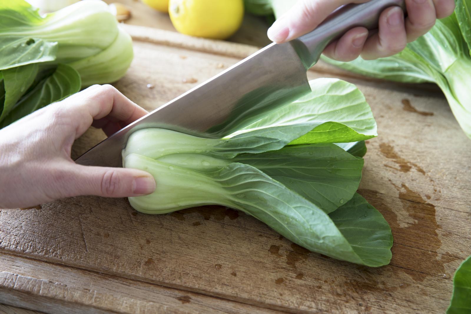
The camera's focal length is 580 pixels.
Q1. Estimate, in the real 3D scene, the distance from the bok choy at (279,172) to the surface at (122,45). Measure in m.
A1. Roughly 0.19 meters in a straight line.

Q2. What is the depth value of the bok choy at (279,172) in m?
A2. It's about 0.41 meters away.

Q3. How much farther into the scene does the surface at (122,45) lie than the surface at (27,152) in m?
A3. Roughly 0.13 meters.

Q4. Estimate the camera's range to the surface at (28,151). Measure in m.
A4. The camera is 0.37 meters from the surface at (28,151).

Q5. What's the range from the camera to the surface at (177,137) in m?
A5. 0.41 meters or so.

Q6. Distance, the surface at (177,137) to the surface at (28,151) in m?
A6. About 0.10 meters.

